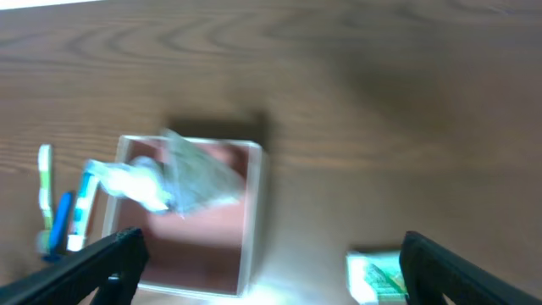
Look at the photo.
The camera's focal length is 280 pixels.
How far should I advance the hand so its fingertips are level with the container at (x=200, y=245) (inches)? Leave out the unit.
10.1
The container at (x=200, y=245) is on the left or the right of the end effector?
left
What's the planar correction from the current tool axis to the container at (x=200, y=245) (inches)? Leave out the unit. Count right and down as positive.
(-4.3, 9.5)
